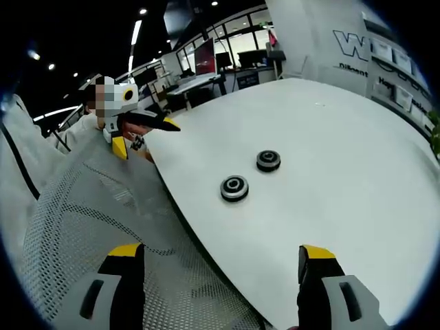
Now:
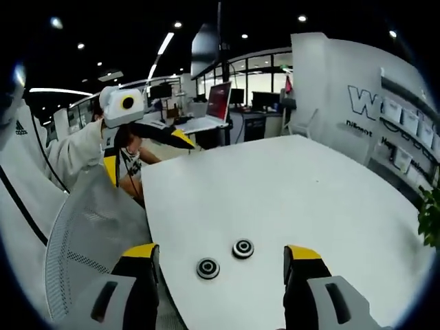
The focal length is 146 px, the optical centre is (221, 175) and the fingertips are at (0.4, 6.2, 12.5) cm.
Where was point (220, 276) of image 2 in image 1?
[248, 195]
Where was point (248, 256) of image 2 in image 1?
[275, 167]
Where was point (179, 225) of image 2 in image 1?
[193, 160]
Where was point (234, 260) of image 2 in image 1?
[261, 174]
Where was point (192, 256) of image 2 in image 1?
[213, 182]
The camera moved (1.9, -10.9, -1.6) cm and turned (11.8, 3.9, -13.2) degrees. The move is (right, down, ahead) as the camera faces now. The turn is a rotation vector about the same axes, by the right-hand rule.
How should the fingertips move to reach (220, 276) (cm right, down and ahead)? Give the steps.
Match in image 1: (248, 195)
Lens distortion: too large to triangulate
Depth by eye: about 22.7 cm
Right of the camera: about -0.4 cm
Down from the camera: about 18.9 cm
Offset = (right, down, depth) - fingertips = (-0.4, 18.9, 22.7) - (0.4, 6.2, 12.5) = (-0.8, 12.7, 10.2) cm
Is that point where the fingertips would close? no
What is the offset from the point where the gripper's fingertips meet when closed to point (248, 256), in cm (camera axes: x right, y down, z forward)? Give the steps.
Match in image 1: (275, 167)
Lens distortion: too large to triangulate
Depth by eye: about 25.6 cm
Right of the camera: about 5.3 cm
Down from the camera: about 16.1 cm
Offset = (right, down, depth) - fingertips = (5.3, 16.1, 25.6) - (0.4, 6.2, 12.5) = (4.9, 9.9, 13.1) cm
Is that point where the fingertips would close? no
